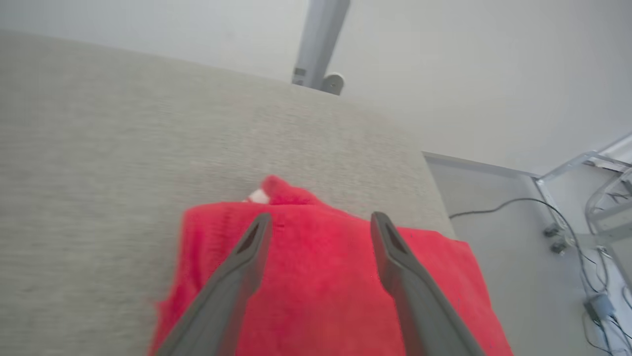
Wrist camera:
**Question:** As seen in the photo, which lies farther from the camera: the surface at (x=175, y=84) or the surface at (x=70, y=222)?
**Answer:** The surface at (x=175, y=84)

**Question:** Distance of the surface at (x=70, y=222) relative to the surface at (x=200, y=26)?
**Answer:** About 34 cm

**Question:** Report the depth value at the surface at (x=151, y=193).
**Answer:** About 17 cm

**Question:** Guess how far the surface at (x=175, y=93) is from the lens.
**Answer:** About 24 cm

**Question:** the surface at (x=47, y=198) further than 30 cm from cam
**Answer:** No

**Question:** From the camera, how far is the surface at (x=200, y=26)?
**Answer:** About 37 cm

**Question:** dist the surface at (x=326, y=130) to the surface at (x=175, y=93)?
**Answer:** About 16 cm

